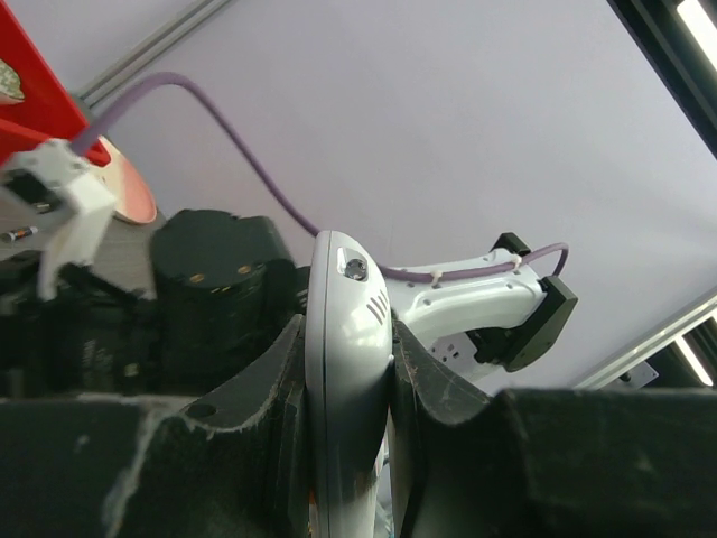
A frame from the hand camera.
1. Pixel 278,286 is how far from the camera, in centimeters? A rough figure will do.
24 cm
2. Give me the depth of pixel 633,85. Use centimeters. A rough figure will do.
82 cm
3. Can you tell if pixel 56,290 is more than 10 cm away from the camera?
Yes
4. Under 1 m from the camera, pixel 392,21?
Yes
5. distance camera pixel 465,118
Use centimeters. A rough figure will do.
83 cm
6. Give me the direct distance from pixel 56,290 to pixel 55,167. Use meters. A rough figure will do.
0.06 m
